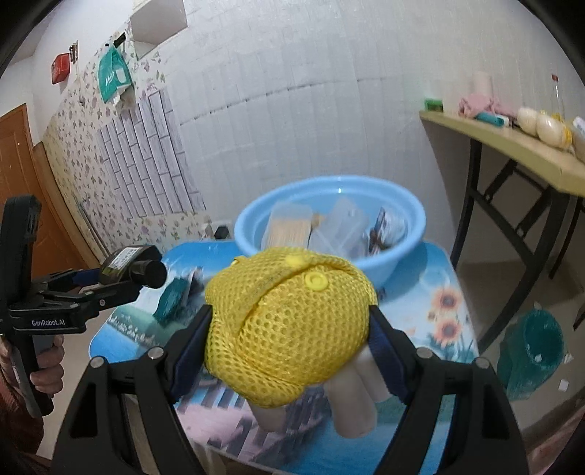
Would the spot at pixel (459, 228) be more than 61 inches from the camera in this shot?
Nope.
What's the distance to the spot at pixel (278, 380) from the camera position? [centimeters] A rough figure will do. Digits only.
8
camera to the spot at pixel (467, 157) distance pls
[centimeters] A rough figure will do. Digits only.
57
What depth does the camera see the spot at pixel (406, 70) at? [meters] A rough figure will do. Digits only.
0.47
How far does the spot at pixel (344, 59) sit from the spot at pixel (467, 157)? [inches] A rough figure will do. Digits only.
21
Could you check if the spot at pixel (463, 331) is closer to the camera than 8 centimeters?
Nope.
